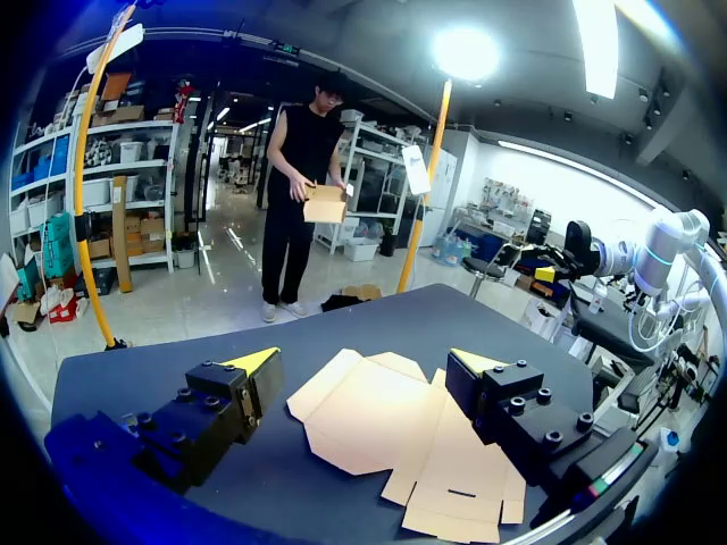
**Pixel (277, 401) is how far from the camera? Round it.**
Roughly 1 ft.

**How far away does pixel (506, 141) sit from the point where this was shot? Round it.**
The camera is 12 ft from pixel (506, 141).

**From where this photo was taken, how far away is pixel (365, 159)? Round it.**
Approximately 10 ft.

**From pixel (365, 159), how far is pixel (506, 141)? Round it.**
Roughly 10 ft.

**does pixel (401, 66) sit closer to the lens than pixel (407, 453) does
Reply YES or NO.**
NO

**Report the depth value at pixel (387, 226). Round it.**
The camera is 12 ft from pixel (387, 226).

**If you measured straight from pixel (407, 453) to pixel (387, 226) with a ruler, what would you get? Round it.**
They're about 12 ft apart.

